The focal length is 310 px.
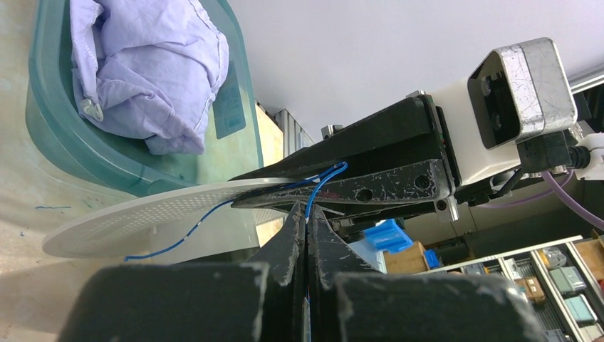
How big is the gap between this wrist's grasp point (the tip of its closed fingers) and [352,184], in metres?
0.043

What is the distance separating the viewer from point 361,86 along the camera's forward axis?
28.58 inches

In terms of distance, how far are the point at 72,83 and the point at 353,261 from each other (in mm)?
328

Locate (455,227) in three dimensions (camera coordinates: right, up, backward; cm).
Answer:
(211.2, -80.5, -435.4)

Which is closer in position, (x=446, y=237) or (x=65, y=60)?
(x=65, y=60)

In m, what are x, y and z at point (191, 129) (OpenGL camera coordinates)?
(-0.115, 0.042, -0.308)

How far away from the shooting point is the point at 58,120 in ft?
0.648

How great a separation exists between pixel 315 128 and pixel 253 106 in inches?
15.70

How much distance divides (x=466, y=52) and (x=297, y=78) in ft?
1.237

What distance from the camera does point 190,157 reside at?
1.329 ft

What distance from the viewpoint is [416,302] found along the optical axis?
0.032 meters

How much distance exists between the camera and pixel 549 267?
118.16 inches

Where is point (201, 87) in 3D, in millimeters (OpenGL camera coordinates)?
(-122, 96, -356)

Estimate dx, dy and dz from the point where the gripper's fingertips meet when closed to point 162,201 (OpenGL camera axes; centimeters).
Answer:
(-7.4, 0.4, -0.7)

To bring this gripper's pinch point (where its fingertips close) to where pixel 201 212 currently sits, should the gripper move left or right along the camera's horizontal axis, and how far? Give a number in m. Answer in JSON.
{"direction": "left", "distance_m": 0.070}

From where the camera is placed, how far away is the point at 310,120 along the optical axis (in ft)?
2.631

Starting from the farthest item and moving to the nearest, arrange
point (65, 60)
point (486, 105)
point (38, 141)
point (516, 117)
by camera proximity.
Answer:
point (65, 60), point (38, 141), point (486, 105), point (516, 117)

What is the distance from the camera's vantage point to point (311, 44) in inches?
25.00

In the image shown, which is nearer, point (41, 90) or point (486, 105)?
point (486, 105)

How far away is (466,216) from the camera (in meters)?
4.369

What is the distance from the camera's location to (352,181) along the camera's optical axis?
181 mm

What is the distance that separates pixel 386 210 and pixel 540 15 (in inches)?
26.30

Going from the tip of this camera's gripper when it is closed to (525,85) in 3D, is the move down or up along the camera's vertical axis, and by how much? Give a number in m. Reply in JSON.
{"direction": "up", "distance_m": 0.057}

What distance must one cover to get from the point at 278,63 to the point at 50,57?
50.0 cm

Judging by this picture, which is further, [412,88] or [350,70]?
[412,88]

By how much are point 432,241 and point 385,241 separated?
3858 mm

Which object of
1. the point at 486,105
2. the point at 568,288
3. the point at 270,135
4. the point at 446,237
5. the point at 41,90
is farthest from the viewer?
the point at 446,237
